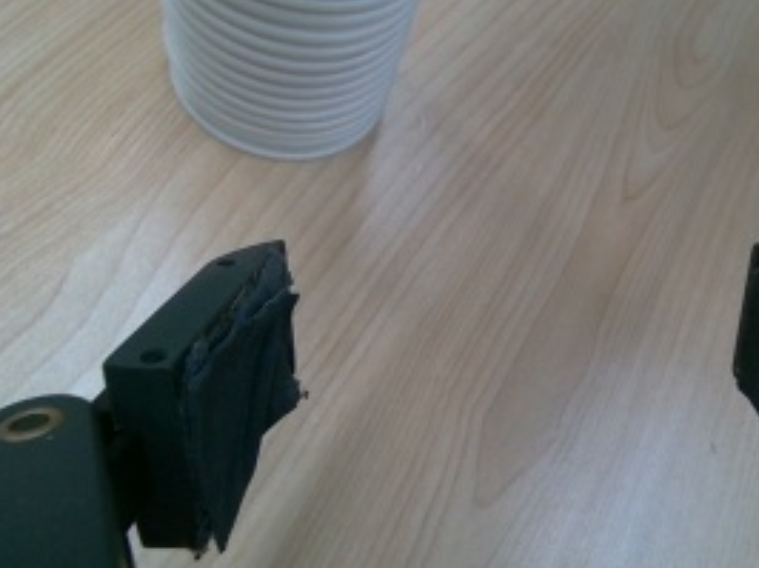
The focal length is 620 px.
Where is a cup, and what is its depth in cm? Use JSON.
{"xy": [292, 1], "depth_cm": 14.4}
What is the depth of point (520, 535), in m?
0.176
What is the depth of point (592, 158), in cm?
24.3
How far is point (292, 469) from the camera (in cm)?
16.4
